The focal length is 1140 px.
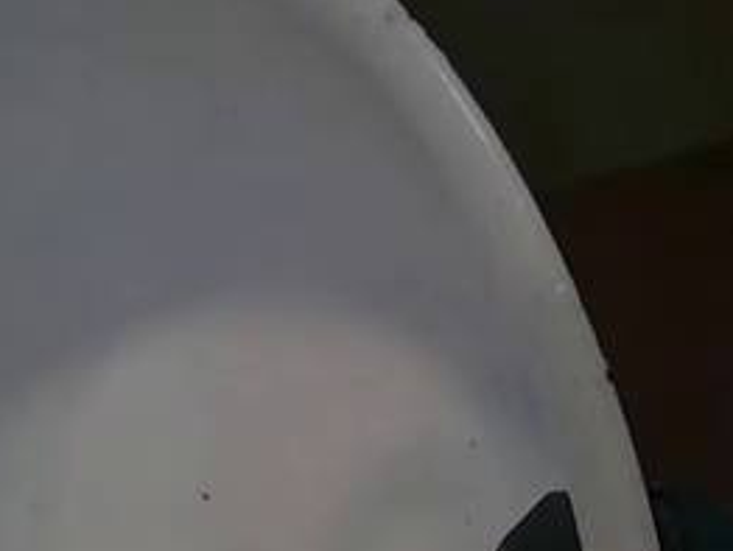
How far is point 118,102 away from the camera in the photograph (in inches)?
4.85

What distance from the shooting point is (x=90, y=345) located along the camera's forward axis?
5.70 inches

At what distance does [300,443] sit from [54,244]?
0.127 feet

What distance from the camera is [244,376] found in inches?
5.27

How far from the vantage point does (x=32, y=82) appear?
12.5 centimetres

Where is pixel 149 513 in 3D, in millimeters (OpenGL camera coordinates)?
(-27, -30, -141)

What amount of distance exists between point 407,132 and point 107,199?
71mm

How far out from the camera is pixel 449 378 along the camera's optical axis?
11.5 centimetres

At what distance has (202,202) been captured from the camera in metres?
0.129

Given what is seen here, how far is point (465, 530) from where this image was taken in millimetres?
115

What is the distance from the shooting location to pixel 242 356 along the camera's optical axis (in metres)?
0.134

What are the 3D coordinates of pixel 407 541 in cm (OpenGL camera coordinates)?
(0.4, -2.9, -12.0)

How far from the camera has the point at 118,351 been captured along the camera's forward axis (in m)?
0.144

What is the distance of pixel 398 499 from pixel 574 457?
0.176 feet

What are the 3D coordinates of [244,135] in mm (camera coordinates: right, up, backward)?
(-12, 14, -118)
